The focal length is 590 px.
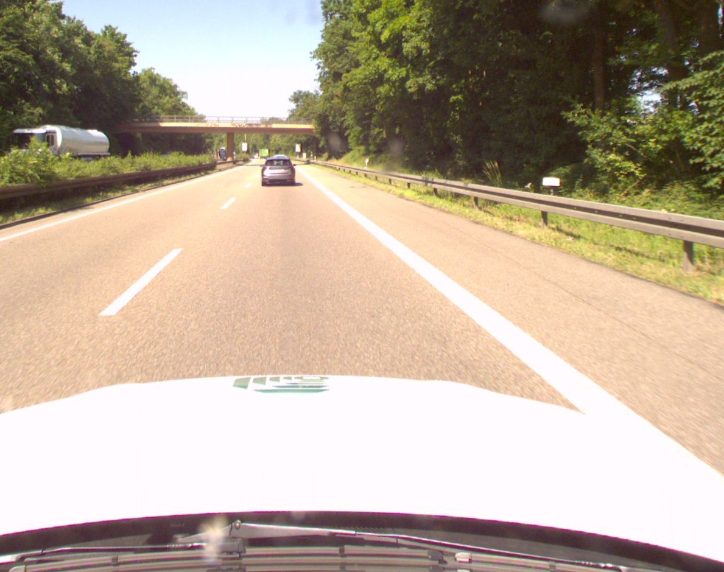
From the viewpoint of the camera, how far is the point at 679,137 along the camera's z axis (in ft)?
39.7

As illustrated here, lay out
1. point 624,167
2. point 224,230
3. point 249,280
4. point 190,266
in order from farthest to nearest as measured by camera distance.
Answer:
point 624,167, point 224,230, point 190,266, point 249,280

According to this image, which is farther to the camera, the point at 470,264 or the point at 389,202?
the point at 389,202

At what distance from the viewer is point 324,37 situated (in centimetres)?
4132

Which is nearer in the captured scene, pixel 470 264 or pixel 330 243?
pixel 470 264

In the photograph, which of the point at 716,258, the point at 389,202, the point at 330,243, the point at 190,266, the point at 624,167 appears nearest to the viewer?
the point at 190,266

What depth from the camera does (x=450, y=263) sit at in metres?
8.63

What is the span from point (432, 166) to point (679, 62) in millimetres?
18736

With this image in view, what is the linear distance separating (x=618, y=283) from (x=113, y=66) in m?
76.1

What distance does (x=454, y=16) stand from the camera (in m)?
19.4

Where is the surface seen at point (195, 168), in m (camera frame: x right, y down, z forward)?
(-13.20, -8.92, 44.60)

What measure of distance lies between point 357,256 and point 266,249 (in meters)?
1.55

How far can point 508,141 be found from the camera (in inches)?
861

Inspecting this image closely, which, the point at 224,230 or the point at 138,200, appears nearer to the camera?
the point at 224,230

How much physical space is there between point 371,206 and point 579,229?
7.13 meters

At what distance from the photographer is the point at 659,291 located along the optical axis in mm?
7089

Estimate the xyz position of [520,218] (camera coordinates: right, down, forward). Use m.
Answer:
(3.59, -1.61, 14.45)

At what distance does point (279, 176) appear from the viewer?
89.5ft

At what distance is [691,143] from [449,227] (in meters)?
4.71

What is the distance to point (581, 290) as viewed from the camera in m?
7.12

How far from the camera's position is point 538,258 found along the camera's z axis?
30.0ft

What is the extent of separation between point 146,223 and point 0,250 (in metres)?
4.19

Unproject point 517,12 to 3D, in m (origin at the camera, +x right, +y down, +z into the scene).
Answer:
(5.65, -9.77, 21.01)
